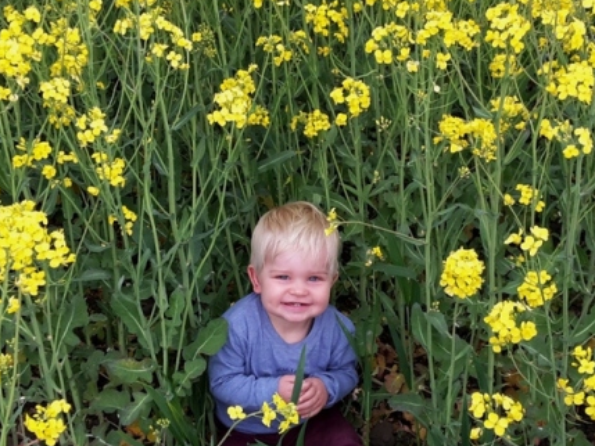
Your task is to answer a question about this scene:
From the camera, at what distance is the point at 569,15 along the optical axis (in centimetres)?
249

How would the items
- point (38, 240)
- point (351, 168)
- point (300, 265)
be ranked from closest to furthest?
point (38, 240) → point (300, 265) → point (351, 168)

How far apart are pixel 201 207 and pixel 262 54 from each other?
1.18 m

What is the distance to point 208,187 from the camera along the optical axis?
3537mm

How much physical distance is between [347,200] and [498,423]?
1.13 metres

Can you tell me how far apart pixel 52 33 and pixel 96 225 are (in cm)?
78

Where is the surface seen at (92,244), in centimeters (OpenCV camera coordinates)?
(-70, 7, 308)

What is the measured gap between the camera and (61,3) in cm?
333

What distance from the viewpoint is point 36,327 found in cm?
252

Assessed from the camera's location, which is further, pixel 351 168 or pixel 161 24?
pixel 351 168

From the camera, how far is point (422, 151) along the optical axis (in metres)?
3.14

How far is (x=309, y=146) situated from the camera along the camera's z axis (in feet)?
11.8

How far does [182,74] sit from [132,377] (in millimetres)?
1288

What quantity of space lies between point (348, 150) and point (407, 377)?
83cm

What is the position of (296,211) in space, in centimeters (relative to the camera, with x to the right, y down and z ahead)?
(0, -4, 299)

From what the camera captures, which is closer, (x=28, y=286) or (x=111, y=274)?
(x=28, y=286)

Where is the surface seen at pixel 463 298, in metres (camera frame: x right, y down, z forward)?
(0.43, 0.20, 2.32)

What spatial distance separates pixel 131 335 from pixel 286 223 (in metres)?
0.88

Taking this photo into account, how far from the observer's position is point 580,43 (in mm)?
2260

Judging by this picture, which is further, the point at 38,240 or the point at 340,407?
the point at 340,407

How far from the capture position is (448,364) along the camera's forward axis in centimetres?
278

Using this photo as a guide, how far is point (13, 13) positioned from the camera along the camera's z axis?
2.89 m

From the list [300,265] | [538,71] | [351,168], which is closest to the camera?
[538,71]
